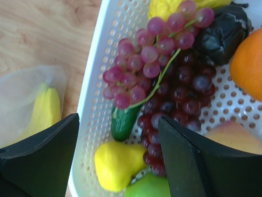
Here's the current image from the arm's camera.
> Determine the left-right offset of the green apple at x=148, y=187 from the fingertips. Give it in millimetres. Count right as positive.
39
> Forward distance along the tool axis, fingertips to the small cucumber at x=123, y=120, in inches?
2.2
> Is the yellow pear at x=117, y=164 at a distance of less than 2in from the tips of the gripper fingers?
No.
